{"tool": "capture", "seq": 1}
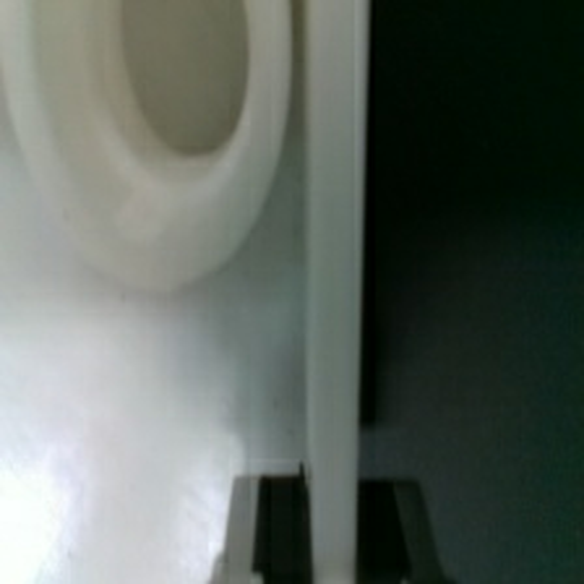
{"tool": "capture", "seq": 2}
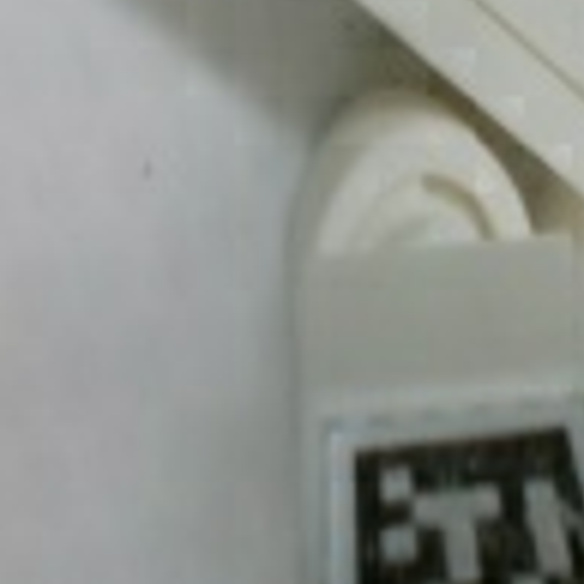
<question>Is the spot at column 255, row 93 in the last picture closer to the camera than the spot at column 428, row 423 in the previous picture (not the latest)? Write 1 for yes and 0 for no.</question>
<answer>0</answer>
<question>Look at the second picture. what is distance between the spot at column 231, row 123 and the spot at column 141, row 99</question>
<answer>1.3 cm</answer>
